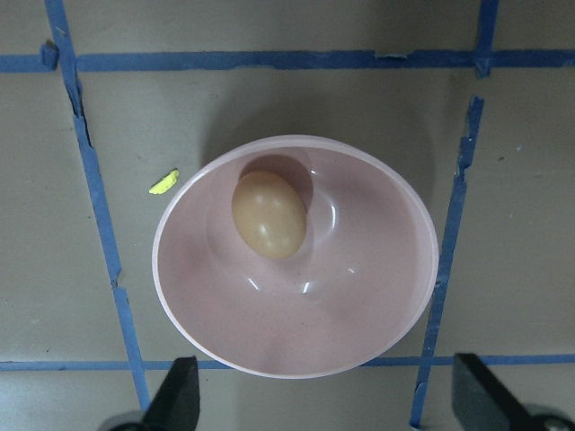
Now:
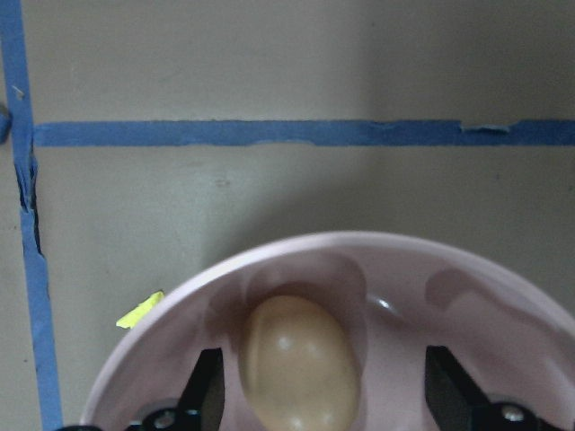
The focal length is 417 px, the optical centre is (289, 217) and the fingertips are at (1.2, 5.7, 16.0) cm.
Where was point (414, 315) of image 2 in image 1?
[339, 179]
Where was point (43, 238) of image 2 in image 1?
[92, 136]
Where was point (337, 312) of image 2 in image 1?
[291, 179]
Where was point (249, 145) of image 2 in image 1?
[230, 69]
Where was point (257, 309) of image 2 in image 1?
[242, 180]
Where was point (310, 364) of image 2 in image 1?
[274, 209]
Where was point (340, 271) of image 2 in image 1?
[293, 155]
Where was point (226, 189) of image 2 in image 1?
[216, 100]
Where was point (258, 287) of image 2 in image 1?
[242, 168]
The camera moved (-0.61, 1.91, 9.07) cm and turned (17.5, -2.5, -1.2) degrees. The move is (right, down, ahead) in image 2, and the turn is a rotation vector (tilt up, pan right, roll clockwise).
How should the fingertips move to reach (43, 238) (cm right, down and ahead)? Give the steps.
In image 1: (92, 136)
Lens distortion: small
Without the rotation = (92, 136) rotated by (-17.5, 2.5, 1.2) degrees = (117, 261)
Shift in x = 117 - 43 = 74 px
Pixels from centre = 117 - 289 = -172 px
Depth = (focal length * move right - pixels from centre * move ahead) / shift = (417 * (-0.61) - (-172) * 9.07) / 74 = (-254.37 - (-1560.04)) / 74 = 1305.67 / 74 = 17.6 cm
Right of the camera = (x - centre x) * depth / focal length = (43 - 289) * 17.6 / 417 = -10.4 cm
Down from the camera = (y - centre y) * depth / focal length = (238 - 217) * 17.6 / 417 = 0.9 cm
Offset = (right, down, depth) - fingertips = (-10.4, 0.9, 17.6) - (1.2, 5.7, 16.0) = (-11.6, -4.8, 1.6) cm
Between the fingers? no
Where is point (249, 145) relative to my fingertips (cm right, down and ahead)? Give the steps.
In image 1: (230, 69)
Lens distortion: small
Without the rotation = (230, 69) rotated by (-17.5, 2.5, 1.2) degrees = (253, 202)
Shift in y = 202 - 145 = 57 px
Pixels from centre = 202 - 217 = -15 px
Depth = (focal length * move down - pixels from centre * move ahead) / shift = (417 * 1.91 - (-15) * 9.07) / 57 = (796.47 - (-136.05)) / 57 = 932.52 / 57 = 16.4 cm
Right of the camera = (x - centre x) * depth / focal length = (249 - 289) * 16.4 / 417 = -1.6 cm
Down from the camera = (y - centre y) * depth / focal length = (145 - 217) * 16.4 / 417 = -2.8 cm
Offset = (right, down, depth) - fingertips = (-1.6, -2.8, 16.4) - (1.2, 5.7, 16.0) = (-2.8, -8.5, 0.4) cm
Between the fingers? no
